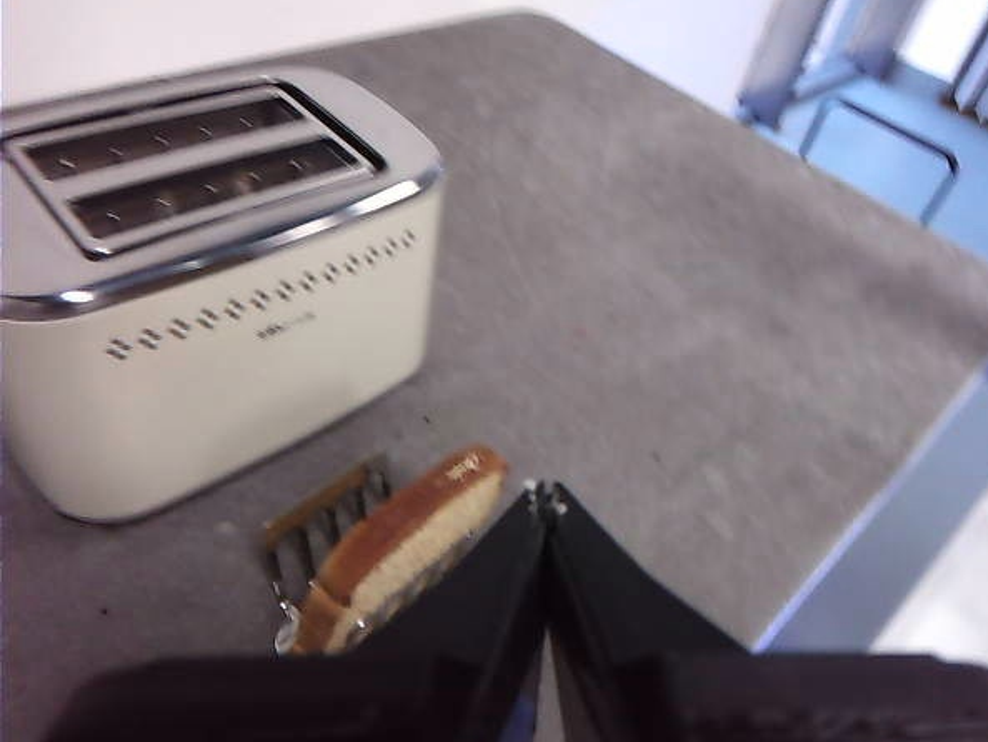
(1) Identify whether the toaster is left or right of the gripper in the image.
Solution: left
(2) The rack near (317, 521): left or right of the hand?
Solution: left
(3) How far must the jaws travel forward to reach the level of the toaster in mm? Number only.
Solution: 234
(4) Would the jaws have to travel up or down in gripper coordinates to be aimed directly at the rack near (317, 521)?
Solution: down
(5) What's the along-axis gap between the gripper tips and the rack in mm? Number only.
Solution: 292
